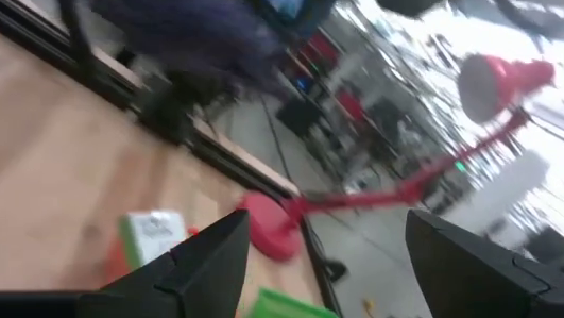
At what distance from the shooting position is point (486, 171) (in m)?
4.27

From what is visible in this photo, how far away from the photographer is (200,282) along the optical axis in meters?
0.07

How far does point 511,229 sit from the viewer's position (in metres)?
4.04

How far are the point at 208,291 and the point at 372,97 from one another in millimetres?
4808

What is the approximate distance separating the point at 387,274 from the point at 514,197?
1.95m

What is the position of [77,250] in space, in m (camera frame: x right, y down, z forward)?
(-0.202, 0.090, 0.345)

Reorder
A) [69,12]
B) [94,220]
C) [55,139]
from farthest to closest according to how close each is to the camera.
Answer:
[69,12] > [55,139] > [94,220]

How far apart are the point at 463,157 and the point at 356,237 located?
3381 millimetres

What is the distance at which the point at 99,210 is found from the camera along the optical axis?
0.40 m

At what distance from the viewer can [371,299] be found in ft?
9.67

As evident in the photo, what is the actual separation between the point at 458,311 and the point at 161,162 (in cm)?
55.0

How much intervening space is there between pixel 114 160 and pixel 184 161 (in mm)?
151

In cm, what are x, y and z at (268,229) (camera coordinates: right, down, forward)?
(-2.3, 12.3, 60.4)

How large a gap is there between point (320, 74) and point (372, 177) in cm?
157.1

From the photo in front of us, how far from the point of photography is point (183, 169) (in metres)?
0.60

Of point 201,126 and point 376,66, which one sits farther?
point 376,66

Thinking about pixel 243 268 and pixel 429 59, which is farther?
pixel 429 59

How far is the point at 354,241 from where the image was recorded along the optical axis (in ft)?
12.12

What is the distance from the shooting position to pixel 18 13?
564 millimetres

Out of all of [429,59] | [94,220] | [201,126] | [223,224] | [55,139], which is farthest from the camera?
[429,59]

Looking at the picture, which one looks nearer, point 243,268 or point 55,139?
point 243,268

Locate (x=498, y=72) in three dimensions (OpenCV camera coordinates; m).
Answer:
(0.338, -0.134, 0.522)

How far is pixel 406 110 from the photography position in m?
4.58
